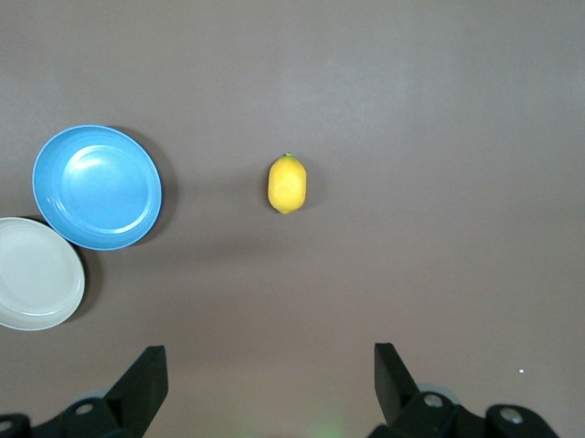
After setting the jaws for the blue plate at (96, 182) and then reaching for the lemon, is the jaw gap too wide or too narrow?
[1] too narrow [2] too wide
[2] too wide
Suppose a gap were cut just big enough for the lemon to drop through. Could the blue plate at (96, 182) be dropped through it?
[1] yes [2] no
[2] no
